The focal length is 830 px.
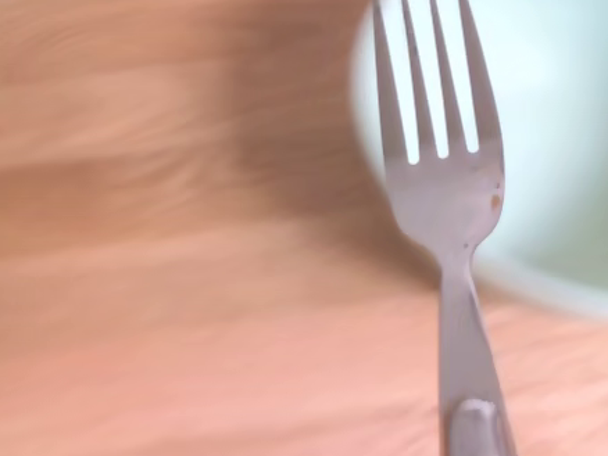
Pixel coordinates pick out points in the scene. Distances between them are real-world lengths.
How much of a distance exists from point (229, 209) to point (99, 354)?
0.093 metres

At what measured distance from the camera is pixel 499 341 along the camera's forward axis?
38.7 centimetres

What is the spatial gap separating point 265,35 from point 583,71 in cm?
16.1

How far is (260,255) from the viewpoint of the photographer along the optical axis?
399 millimetres

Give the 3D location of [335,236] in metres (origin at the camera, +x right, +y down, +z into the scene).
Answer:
(0.015, 0.004, 0.403)

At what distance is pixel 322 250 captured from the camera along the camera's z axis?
0.401m

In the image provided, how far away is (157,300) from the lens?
15.36 inches

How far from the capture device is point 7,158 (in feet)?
1.360

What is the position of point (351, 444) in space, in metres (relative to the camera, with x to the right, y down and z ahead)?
(0.021, 0.097, 0.370)

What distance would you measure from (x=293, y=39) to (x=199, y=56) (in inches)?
1.98

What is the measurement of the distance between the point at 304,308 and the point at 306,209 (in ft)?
0.164

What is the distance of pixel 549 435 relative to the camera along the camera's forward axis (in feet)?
1.226

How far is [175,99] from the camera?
0.428 meters

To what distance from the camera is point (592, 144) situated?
414mm

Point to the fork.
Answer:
(442, 214)
